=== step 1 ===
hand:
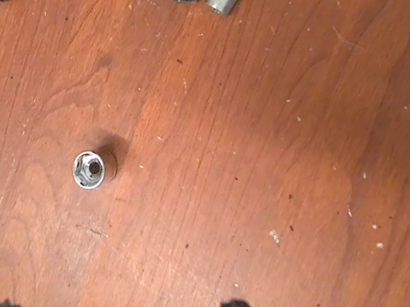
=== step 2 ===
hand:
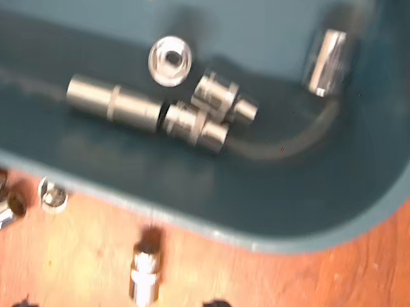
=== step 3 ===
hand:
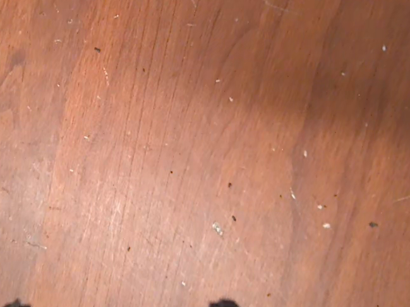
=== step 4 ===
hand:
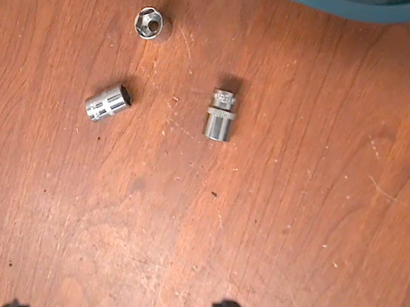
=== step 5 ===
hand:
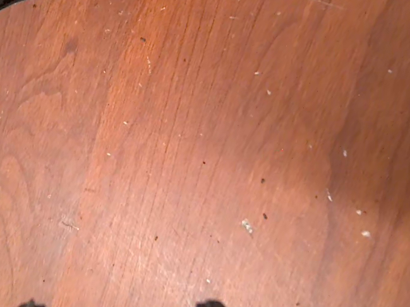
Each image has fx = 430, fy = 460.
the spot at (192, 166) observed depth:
208 mm
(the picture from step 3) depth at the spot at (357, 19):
185 mm
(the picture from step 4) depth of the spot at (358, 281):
243 mm
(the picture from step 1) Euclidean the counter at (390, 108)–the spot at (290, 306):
102 mm
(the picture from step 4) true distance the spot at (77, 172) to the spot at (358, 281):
165 mm
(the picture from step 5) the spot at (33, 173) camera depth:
237 mm
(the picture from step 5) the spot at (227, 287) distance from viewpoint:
207 mm
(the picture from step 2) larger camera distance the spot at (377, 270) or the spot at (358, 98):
The spot at (377, 270)
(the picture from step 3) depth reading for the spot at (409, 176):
195 mm
